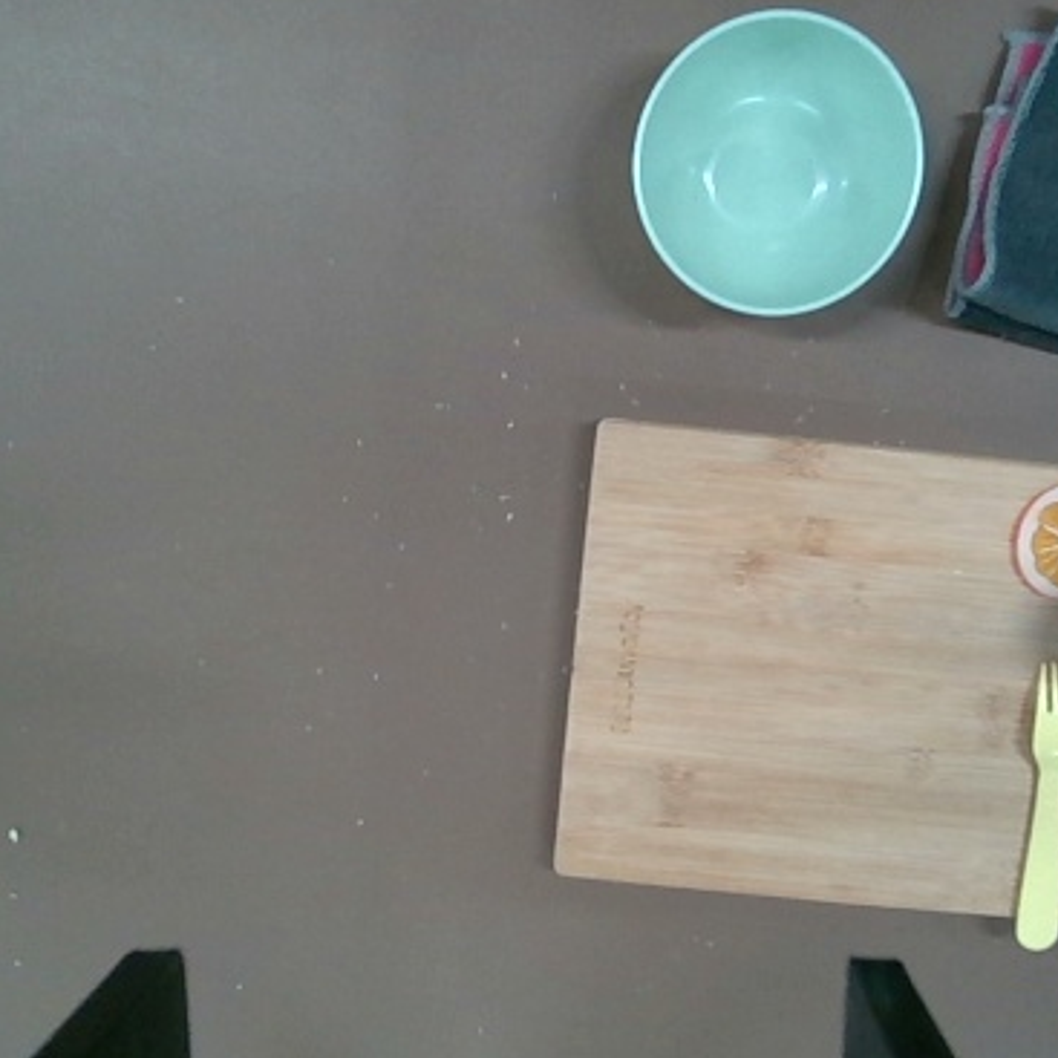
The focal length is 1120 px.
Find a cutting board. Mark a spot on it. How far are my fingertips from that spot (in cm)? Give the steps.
Where the fingertips would meet: at (527, 984), depth ≈ 16.4 cm
Cutting board: at (814, 638), depth ≈ 54.9 cm
Forward = object depth − fingertip depth = 54.9 − 16.4 = 38.5 cm
Right of the fingertips ≈ 11.6 cm
Down from the fingertips ≈ -3.0 cm
Total distance = √(forward² + right² + down²) = √(38.5² + 11.6² + (-3.0)²) = 40.3 cm
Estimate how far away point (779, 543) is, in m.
0.538
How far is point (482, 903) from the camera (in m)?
0.604
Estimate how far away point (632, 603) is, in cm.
54.7
